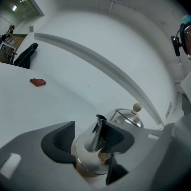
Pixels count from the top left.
Relative to the camera, the point at (104, 96) sits at a depth of 95.8 cm.
The point at (125, 85) lies at a distance from the point at (79, 125) of about 100.6 cm.
From the viewpoint of this photo, the point at (125, 85) is 96.5 cm away.
